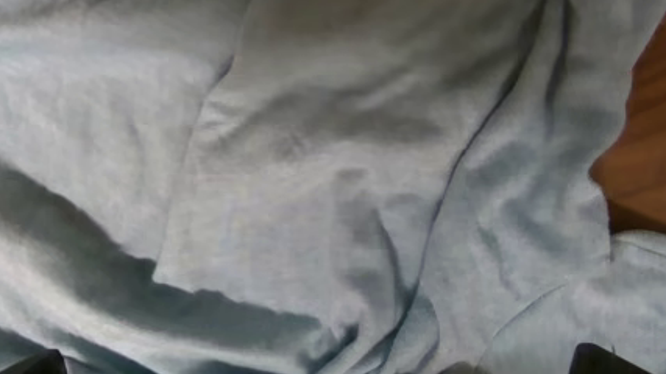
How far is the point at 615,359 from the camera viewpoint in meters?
0.09

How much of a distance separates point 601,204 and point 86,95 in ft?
0.64

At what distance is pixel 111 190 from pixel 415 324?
0.431ft

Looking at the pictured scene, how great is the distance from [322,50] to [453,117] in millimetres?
52

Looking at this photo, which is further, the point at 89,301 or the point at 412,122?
the point at 89,301

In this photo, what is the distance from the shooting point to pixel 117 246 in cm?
20.2

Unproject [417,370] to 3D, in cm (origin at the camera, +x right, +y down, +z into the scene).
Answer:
(3.4, 7.3, 20.1)

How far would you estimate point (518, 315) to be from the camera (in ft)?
0.63

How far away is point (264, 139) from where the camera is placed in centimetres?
18.9

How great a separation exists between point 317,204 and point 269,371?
0.07 m

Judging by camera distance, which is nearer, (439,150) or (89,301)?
(439,150)

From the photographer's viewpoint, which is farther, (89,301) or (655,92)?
(89,301)

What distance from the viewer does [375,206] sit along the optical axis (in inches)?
7.49

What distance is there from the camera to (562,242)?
186mm

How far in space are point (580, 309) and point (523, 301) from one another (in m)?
0.02

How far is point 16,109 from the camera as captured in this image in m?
0.20

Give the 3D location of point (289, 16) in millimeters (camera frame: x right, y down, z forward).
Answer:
(-16, -60, 180)

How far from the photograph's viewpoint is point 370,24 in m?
0.18

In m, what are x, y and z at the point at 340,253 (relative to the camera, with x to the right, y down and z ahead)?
(0.003, 0.026, 0.195)

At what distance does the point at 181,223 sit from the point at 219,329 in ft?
0.15

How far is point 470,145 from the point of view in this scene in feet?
0.60
